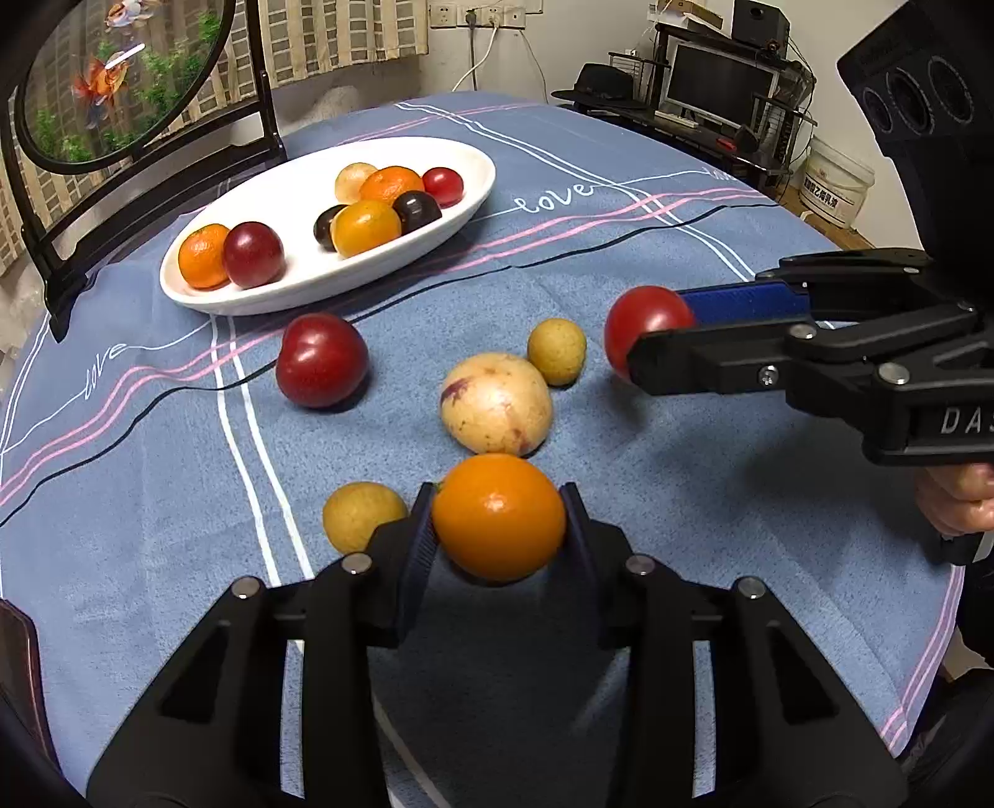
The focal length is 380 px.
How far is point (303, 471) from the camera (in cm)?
13.1
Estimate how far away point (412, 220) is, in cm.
19.5
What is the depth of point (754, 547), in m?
0.11
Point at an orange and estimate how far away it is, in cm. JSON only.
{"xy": [498, 514], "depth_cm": 9.3}
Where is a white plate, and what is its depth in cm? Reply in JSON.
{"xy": [287, 194], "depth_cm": 27.1}
